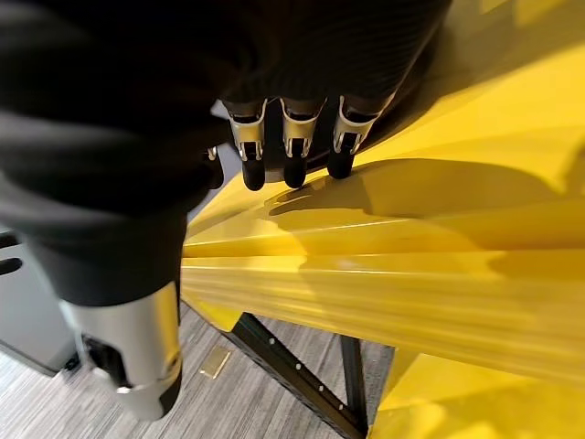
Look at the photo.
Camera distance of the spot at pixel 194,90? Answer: 5.3 centimetres.
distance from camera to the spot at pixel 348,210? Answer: 12.3 centimetres.
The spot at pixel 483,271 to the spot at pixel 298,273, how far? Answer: 6.7 centimetres.
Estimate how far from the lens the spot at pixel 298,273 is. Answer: 12.6 centimetres.
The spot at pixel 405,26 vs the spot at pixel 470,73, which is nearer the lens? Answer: The spot at pixel 405,26.
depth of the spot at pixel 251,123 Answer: 14.1 centimetres.
